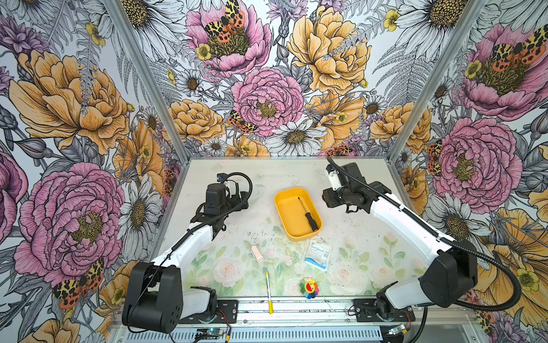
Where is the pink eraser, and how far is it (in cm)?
(257, 254), 85.7 cm
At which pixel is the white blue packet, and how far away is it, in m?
(318, 255), 0.878 m
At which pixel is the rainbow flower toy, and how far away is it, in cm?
(308, 286), 79.5 cm
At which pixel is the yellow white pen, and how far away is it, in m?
(271, 305), 0.767 m
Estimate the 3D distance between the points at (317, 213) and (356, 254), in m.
0.227
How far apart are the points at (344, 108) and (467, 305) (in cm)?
84.2
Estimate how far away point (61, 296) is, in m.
0.562
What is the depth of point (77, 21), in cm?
60.6
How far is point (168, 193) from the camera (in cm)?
111.0
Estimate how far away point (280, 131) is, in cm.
114.0
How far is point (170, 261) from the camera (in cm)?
45.8
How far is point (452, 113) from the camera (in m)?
0.844
